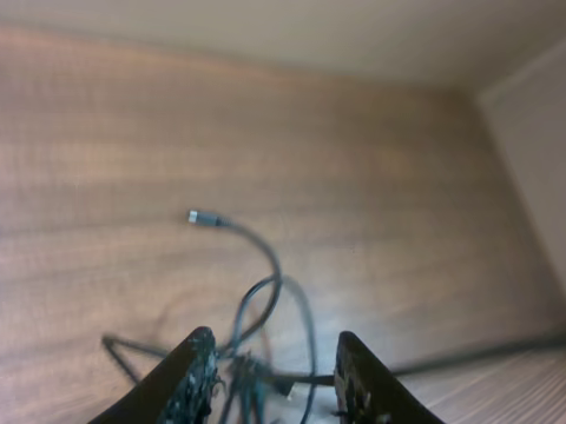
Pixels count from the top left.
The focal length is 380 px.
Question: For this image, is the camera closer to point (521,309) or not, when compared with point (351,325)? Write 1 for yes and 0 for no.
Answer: 0

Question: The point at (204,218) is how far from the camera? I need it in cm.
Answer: 42.5 cm

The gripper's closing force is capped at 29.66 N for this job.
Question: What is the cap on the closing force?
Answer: 29.66 N

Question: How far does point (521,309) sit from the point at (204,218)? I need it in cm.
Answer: 56.3 cm

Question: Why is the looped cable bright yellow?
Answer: It isn't yellow; it's dark, nearly black.

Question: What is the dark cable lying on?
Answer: The dark cable is lying on a brown surface that looks like wood.

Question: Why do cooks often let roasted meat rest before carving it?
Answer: Resting helps the meat hold on to more of its juices when it is cut.

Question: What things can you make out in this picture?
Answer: A dark cable, black gripper fingers, a brown wood-look surface and a pale area at the right.

